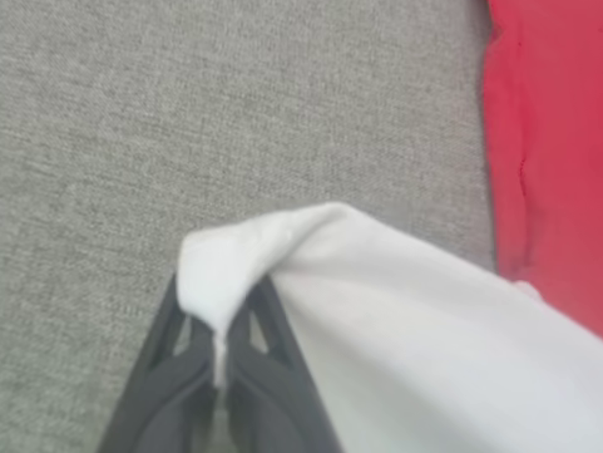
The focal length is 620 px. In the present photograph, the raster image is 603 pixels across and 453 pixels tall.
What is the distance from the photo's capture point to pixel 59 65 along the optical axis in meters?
0.154

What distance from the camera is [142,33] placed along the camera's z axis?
0.171 m

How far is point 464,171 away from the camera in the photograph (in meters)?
0.181

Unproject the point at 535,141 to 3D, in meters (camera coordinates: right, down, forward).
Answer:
(0.070, -0.026, 0.190)

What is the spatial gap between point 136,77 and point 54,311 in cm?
7.1

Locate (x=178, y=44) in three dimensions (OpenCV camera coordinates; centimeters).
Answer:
(-3.5, -5.2, 17.3)

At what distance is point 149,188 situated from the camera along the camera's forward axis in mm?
142

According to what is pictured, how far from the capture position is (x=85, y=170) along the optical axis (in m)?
0.139

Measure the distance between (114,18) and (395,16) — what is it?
0.324ft

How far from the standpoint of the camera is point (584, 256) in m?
0.163

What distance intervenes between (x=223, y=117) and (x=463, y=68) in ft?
0.302

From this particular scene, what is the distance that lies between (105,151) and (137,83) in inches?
1.00

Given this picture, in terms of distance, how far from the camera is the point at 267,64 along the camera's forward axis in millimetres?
181

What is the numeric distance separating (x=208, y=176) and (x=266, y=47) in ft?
0.183

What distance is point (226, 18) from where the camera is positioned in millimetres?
188

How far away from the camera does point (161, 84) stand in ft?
0.531

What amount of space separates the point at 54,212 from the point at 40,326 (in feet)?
0.088

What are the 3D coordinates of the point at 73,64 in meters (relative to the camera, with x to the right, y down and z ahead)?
(-0.060, -0.043, 0.156)
